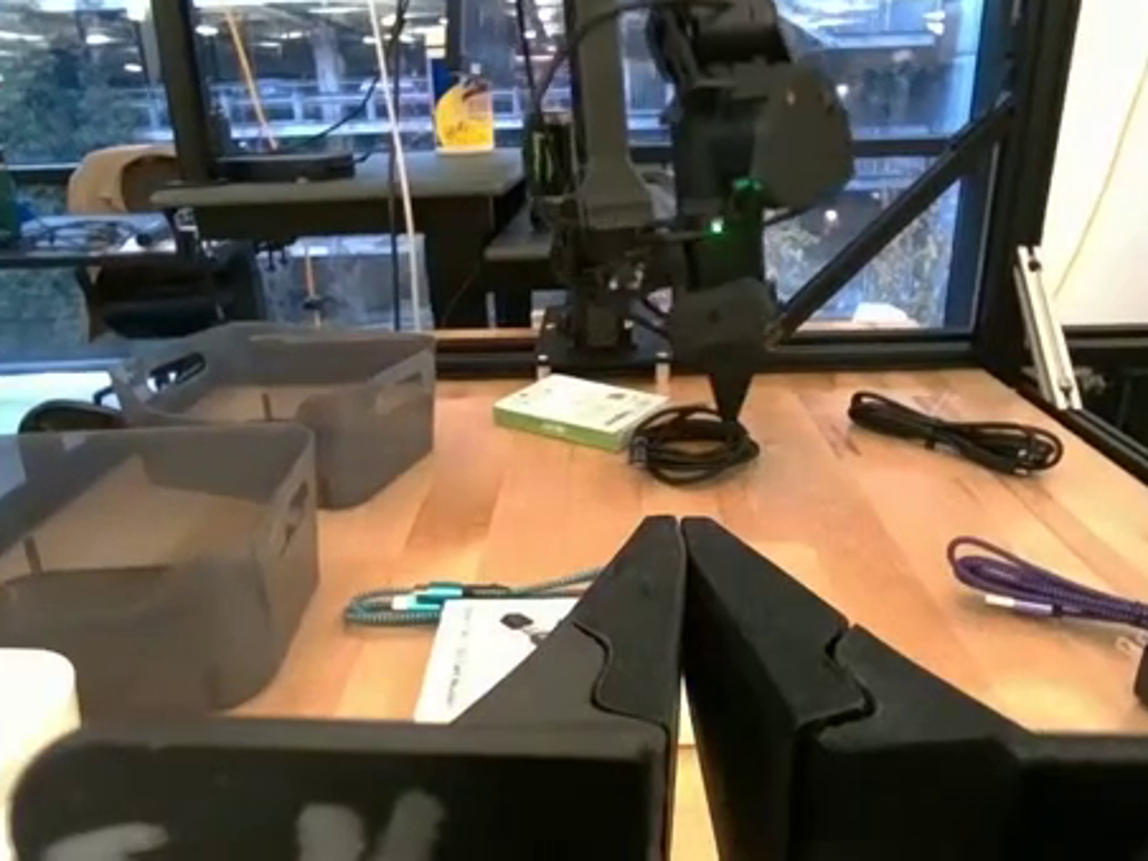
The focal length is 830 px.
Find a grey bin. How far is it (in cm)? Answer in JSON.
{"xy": [232, 367], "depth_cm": 67.6}
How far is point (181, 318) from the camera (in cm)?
296.2
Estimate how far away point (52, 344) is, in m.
3.48
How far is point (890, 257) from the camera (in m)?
0.75
